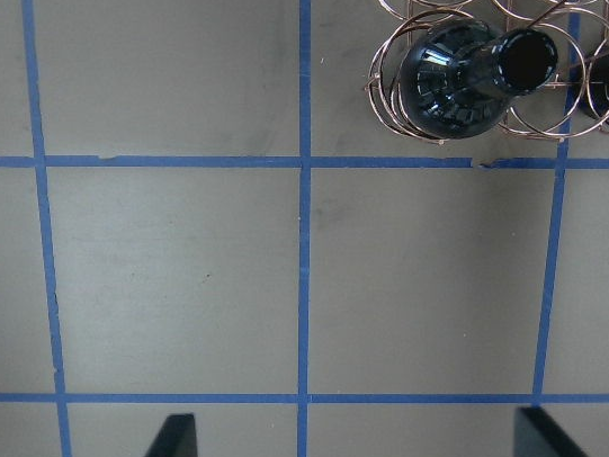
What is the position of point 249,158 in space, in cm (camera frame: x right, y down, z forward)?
(-5.1, -6.5, 48.1)

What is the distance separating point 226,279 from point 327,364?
0.13 m

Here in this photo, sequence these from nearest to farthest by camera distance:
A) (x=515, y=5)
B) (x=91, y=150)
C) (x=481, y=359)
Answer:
(x=515, y=5) < (x=91, y=150) < (x=481, y=359)

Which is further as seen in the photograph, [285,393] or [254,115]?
[285,393]

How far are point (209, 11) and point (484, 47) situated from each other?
0.29 metres

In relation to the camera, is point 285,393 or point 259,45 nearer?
point 259,45

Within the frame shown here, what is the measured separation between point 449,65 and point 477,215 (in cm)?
22.9

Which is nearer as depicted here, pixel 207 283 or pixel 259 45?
pixel 259 45

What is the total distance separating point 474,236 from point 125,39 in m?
0.37

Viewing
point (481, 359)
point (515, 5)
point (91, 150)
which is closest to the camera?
point (515, 5)

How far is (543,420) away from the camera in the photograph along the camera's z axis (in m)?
0.13

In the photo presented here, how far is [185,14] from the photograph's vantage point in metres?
0.46

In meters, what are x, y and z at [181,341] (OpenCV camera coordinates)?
(-0.121, 0.112, 0.519)

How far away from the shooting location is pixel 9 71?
18.49 inches

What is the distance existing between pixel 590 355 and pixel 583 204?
0.15 metres

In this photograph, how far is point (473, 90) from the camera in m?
0.27

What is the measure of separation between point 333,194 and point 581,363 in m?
0.30

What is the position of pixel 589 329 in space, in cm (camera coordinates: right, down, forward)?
(28.2, 10.0, 50.9)

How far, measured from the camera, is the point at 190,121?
1.560 feet

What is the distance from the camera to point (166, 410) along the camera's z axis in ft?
1.75

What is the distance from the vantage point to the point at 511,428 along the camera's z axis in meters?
0.53

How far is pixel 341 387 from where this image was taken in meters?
0.53

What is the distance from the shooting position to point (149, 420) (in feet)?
1.76
